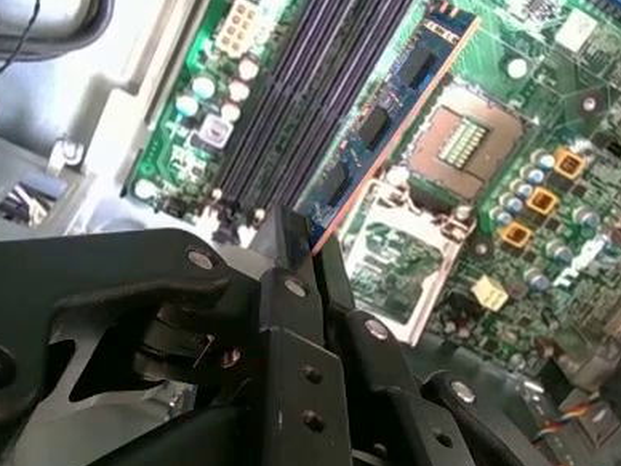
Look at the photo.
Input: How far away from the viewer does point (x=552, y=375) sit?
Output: Approx. 12.6 in.
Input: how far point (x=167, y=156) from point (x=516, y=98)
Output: Approx. 5.8 in.
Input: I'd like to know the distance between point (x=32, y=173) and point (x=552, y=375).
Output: Approx. 10.3 in.
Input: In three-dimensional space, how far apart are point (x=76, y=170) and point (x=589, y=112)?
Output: Approx. 8.6 in.
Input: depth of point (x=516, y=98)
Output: Approx. 10.6 in.
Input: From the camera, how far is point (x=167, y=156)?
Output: Approx. 10.5 in.
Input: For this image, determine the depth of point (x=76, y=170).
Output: Approx. 10.5 in.
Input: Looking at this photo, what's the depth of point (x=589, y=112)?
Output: Approx. 10.8 in.
